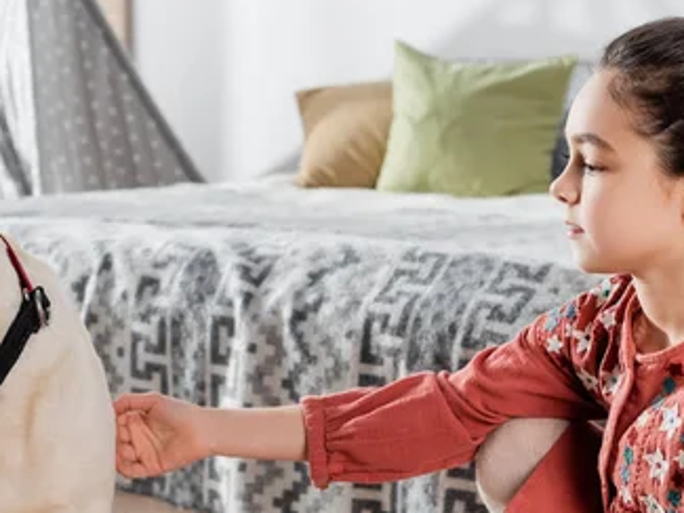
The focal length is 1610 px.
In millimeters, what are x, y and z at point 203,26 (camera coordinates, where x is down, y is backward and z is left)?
(-704, -4877, 424)

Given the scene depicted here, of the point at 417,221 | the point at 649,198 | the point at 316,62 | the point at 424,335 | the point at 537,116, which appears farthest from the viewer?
the point at 316,62

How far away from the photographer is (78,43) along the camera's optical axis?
406 cm

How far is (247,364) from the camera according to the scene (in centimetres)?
225

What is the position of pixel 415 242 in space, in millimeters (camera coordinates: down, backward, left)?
(-20, -2344, -107)

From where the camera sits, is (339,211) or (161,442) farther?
(339,211)

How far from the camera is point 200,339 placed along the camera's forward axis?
2.33 meters

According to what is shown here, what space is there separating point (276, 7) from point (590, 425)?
10.7 feet

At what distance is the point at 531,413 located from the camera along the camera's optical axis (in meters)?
1.52

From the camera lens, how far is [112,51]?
13.5 ft

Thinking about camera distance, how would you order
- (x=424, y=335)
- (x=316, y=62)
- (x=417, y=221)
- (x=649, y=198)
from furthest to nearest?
(x=316, y=62)
(x=417, y=221)
(x=424, y=335)
(x=649, y=198)

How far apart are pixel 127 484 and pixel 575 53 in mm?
2028

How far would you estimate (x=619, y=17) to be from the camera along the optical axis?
395 centimetres

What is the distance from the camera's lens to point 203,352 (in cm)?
233

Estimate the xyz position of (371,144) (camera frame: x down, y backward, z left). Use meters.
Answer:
(-0.27, -3.84, -0.07)

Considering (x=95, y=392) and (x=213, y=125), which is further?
(x=213, y=125)

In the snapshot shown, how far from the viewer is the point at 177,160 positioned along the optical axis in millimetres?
4190

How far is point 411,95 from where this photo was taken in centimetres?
374

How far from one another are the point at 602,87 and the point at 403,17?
9.97 feet

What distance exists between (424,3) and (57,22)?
38.6 inches

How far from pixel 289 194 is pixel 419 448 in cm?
204

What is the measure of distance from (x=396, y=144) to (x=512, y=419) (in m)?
2.22
